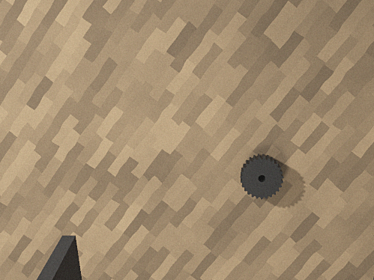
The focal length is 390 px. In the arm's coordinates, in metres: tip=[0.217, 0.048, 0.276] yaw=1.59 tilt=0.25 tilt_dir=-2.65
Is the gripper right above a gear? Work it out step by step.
Gear: at (262, 183)
Where the gripper would land: (238, 161)
Error right in the picture ≈ 0.019 m
Error up in the picture ≈ -0.013 m
Picture right, in the arm's axes = (cos(yaw), sin(yaw)) = (cos(1.59), sin(1.59)) = (-0.019, 1.000)
Picture up, in the arm's axes = (-sin(yaw), cos(yaw)) = (-1.000, -0.019)
Move = error right · picture right + error up · picture up = 0.019 · (-0.019, 1.000) + (-0.013) · (-1.000, -0.019) = (0.013, 0.019) m
New position = tip + move = (0.217, 0.048) + (0.013, 0.019) = (0.230, 0.067) m
Length of the move = √(0.013² + 0.019²) = 0.023 m
Lined up (within 0.02 m)? 0.023 ≥ 0.02, so no
